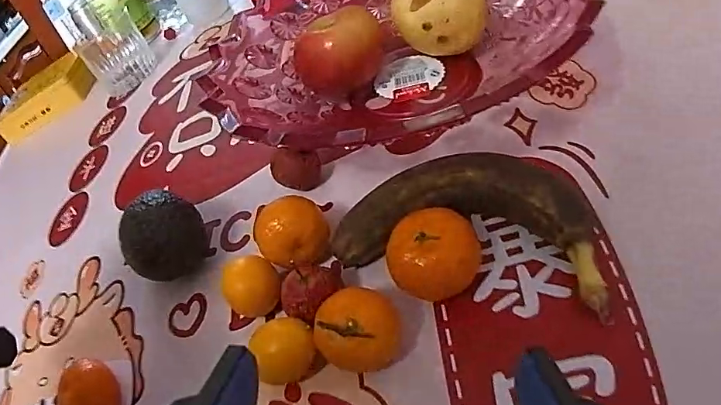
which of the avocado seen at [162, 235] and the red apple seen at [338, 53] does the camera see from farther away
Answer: The red apple.
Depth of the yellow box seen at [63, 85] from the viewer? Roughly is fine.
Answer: 51 cm.
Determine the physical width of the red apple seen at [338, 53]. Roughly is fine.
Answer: 7 cm.
